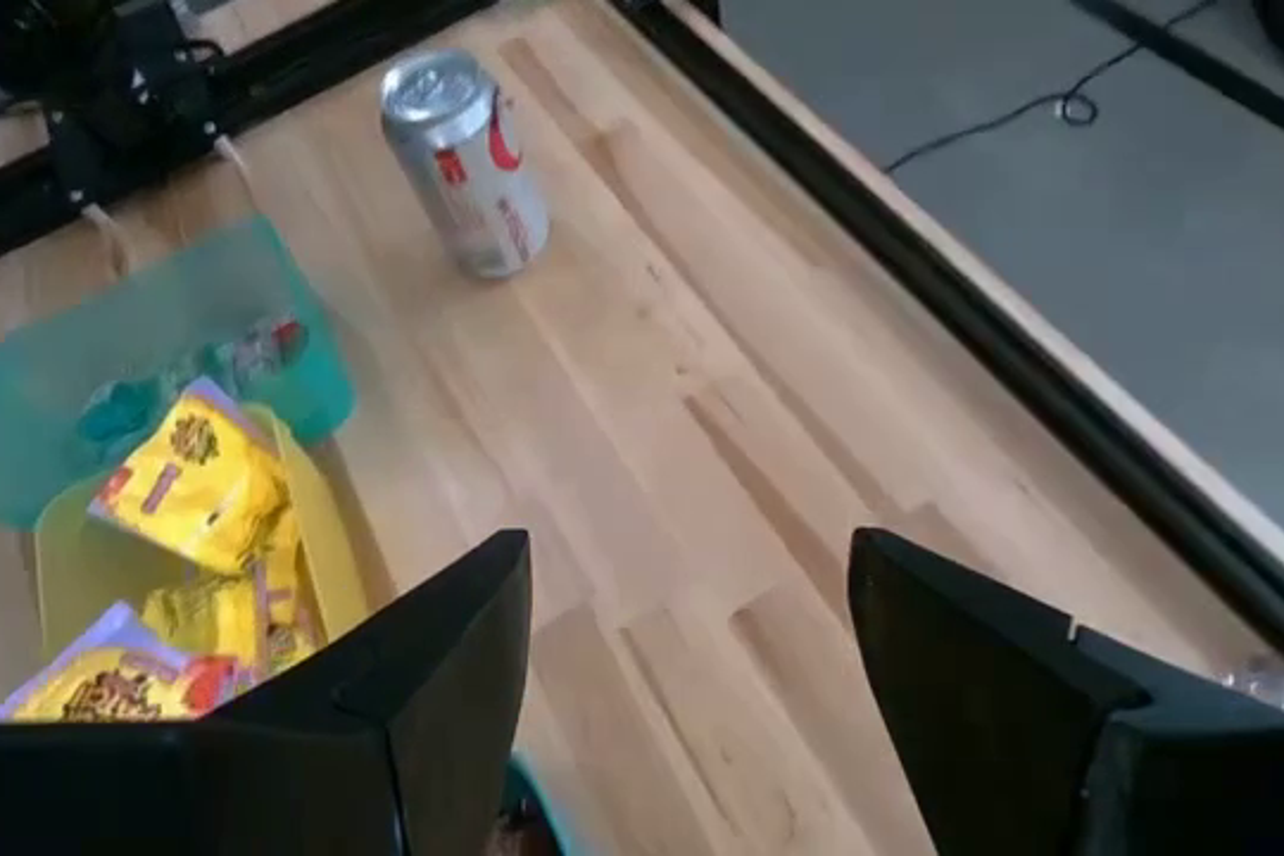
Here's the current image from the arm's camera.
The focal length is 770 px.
Imagine arms parked at each side of the frame. Which arm, right or left, would need to stretch more to reach the yellow bin @ (x=103, y=567)?
=> right
Moving the teal bin @ (x=77, y=384) away from the photo's centre by pushing: which side is the pusher on, left or right?
=> right
Turn this picture through a full turn: is the yellow bin @ (x=103, y=567) then on the left or right of it?
=> left
Which half of the frame is the better place to drop a tool that must not touch the teal bin @ (x=77, y=384), right or left?
=> right
